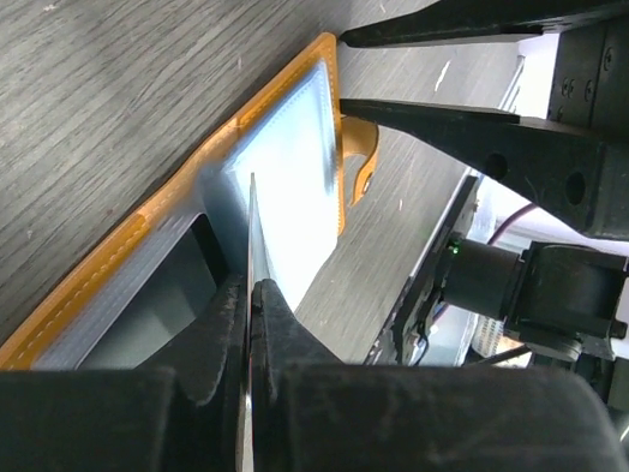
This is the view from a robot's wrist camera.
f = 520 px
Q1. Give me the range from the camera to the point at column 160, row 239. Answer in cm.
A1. around 13.4 cm

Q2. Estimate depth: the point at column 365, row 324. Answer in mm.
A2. around 359 mm

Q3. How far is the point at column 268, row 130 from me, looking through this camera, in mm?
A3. around 162 mm

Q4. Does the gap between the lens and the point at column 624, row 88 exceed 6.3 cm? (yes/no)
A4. yes

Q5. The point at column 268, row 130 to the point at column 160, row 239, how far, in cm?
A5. around 5.1 cm

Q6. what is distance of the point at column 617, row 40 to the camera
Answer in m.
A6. around 0.144 m

